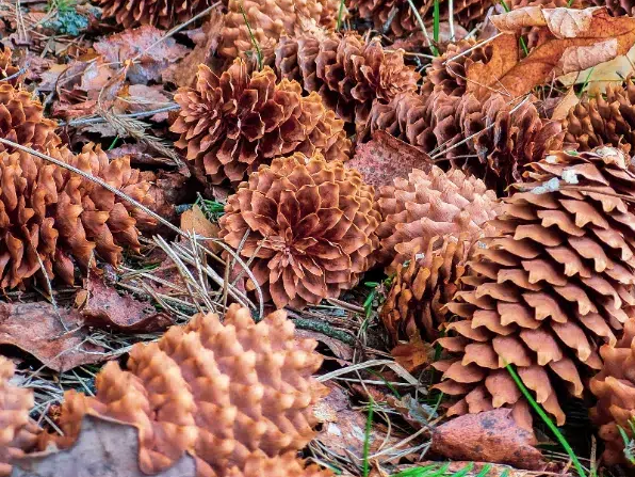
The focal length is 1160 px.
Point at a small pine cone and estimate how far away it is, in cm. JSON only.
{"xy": [551, 283], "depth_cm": 38.5}
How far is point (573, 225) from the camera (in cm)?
38.6
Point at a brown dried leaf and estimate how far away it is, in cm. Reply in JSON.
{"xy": [487, 440], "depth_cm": 37.7}
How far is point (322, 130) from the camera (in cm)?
49.5
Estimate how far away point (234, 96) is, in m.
0.488
